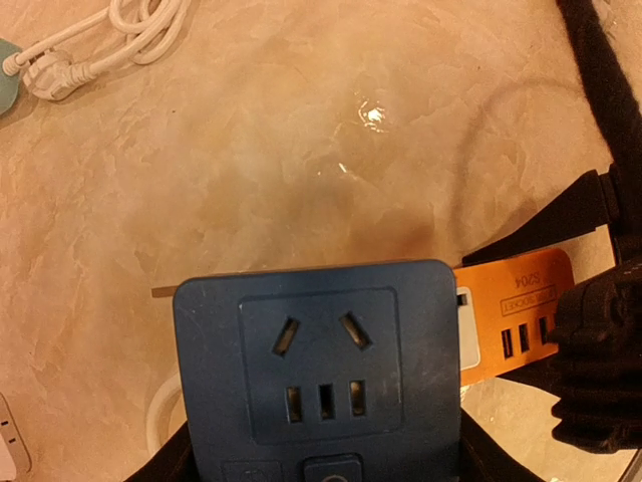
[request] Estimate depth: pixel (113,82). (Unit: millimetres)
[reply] 179 millimetres
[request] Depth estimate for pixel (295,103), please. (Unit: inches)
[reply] 7.1 inches
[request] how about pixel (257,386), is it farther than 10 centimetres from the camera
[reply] no
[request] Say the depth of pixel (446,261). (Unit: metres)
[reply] 0.172 metres
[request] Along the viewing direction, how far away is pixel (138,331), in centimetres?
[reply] 16.4 centimetres
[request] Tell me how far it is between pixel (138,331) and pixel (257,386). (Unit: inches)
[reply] 5.2 inches
